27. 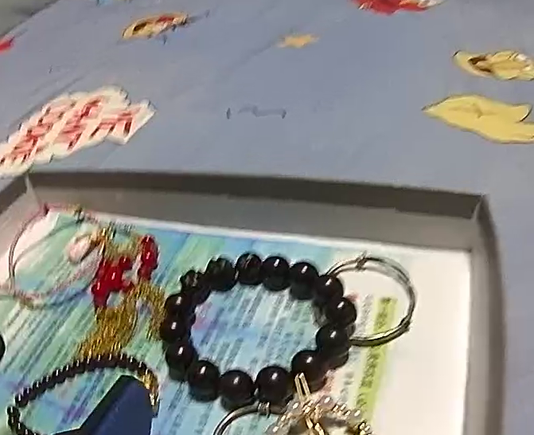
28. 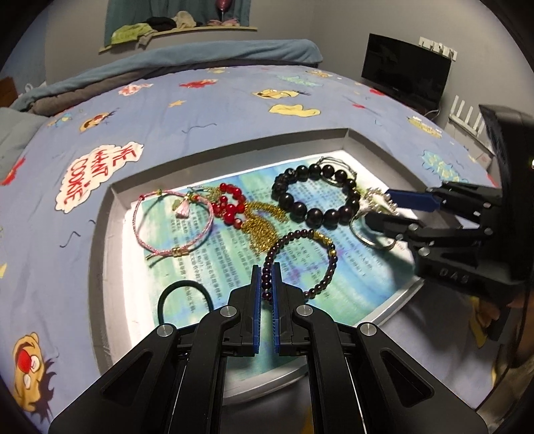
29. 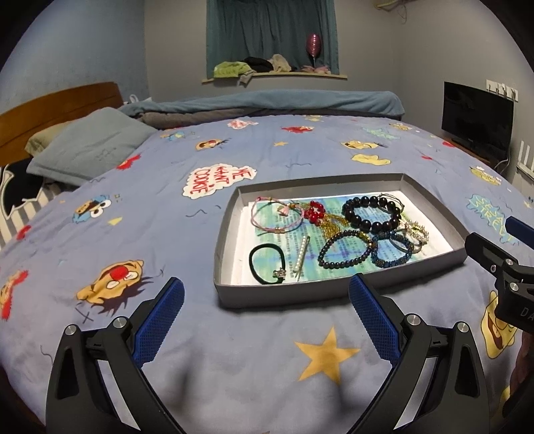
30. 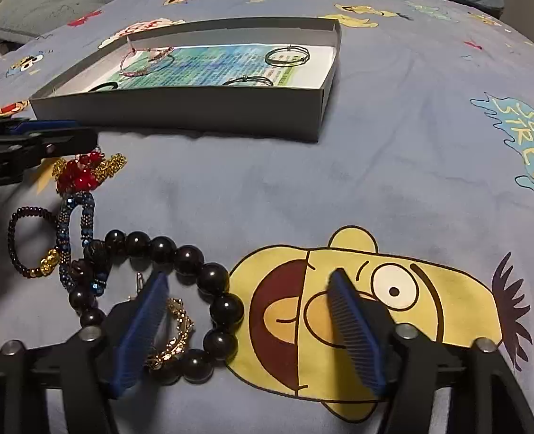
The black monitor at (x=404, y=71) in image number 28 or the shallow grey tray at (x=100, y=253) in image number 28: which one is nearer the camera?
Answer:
shallow grey tray
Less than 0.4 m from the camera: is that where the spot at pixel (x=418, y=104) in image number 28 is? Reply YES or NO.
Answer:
NO
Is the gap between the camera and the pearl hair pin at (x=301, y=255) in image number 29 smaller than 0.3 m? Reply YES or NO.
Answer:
YES
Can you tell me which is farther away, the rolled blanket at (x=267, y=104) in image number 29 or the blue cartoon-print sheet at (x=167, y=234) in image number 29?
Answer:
rolled blanket
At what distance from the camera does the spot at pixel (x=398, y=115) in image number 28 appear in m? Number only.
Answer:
0.473
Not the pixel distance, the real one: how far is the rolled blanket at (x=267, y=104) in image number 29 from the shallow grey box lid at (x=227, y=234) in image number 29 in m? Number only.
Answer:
1.047
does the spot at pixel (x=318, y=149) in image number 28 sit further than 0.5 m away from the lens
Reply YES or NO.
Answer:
NO
